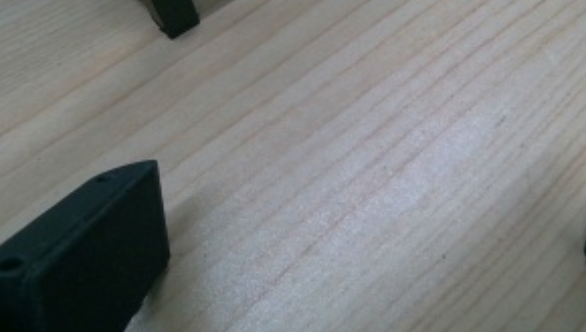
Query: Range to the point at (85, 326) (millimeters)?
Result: roughly 34 mm
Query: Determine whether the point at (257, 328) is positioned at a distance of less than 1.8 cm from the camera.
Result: no
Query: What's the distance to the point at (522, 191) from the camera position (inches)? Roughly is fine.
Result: roughly 2 in
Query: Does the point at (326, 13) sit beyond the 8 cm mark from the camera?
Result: no
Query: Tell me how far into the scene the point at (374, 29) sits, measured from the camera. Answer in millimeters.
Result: roughly 59 mm
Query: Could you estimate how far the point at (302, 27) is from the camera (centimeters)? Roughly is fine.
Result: roughly 6 cm
